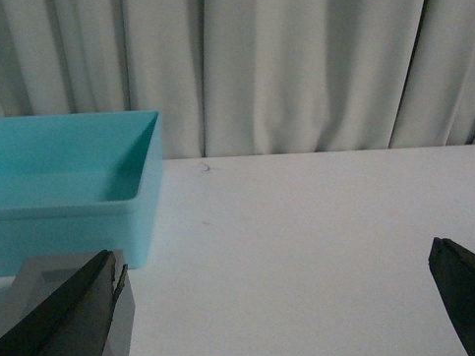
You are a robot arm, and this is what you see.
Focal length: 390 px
### Which way to the square-hole cube @ (56, 269) from the tool tip, left or right?
left

### What is the projected distance from the fingertips to the square-hole cube @ (56, 269) along the approach direction?
7.1 inches

